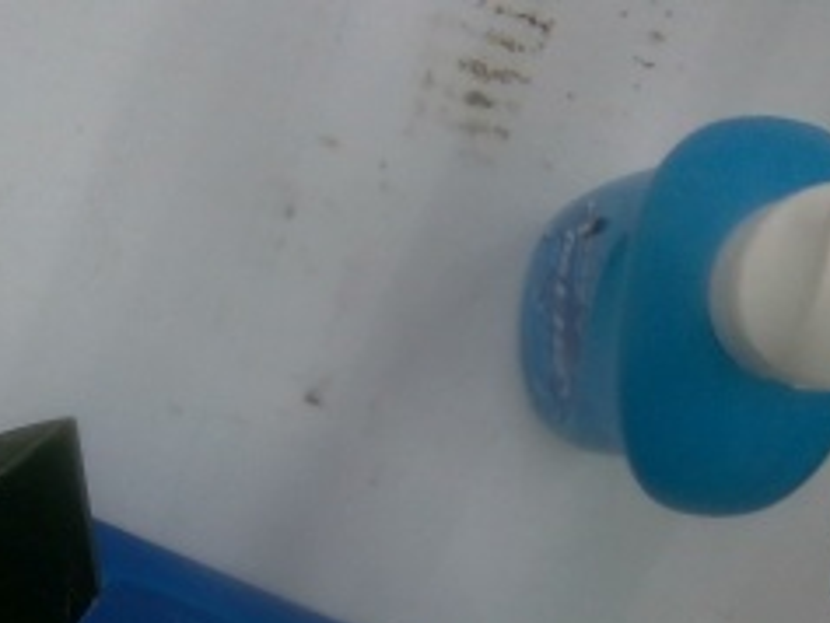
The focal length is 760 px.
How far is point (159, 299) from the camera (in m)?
0.31
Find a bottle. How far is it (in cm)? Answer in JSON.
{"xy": [730, 288], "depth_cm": 12.8}
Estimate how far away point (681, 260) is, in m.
0.14
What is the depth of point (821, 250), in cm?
11.5
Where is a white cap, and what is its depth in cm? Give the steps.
Pixel: (824, 271)
Endpoints: (822, 187), (822, 386)
Apparent size = 386 - 187 = 199 px
Physical size ≈ 3.2 cm
Depth = focal length * physical size / apparent size = 760 * 3.2 / 199 = 12.2 cm
